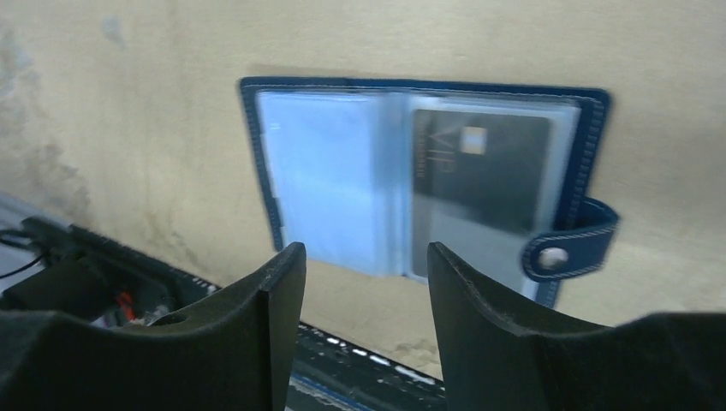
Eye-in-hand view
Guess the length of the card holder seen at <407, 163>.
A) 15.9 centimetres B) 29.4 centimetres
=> A)
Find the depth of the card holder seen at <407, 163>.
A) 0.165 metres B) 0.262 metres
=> A)
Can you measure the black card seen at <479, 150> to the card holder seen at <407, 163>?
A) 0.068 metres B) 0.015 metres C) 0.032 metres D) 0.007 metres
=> C)
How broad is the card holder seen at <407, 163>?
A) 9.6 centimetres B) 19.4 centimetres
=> A)
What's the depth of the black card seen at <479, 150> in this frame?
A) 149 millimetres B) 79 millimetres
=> A)
